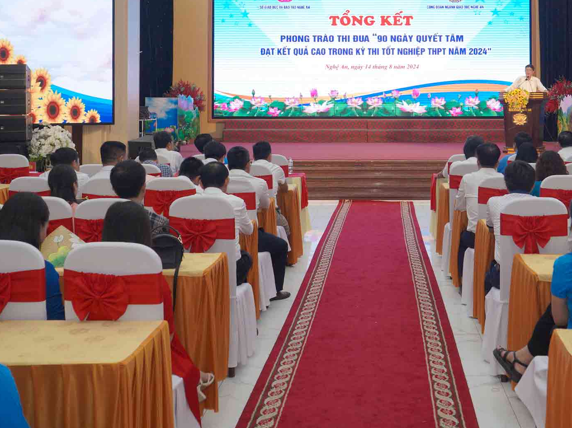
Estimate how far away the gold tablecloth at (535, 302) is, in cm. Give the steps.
Edge pixels: (536, 254), (517, 350)
Real size ~ 40.6 cm
Apparent size = sqrt((536 - 517)**2 + (350 - 254)**2) = 98 px
Focal length ~ 760 px
Distance from the camera = focal length * real size / apparent size = 760 * 40.6 / 98 = 314.9 cm
